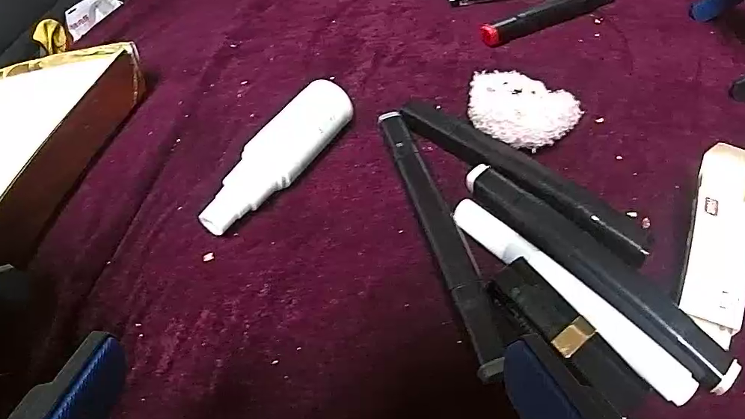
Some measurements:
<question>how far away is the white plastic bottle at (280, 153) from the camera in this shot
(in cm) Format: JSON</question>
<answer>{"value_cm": 22.5}</answer>
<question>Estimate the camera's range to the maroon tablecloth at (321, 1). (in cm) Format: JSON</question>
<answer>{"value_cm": 38.1}</answer>
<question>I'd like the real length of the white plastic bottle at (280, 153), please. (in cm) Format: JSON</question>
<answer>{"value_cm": 10.1}</answer>
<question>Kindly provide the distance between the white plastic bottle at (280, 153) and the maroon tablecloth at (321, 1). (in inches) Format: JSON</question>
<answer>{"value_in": 8.7}</answer>
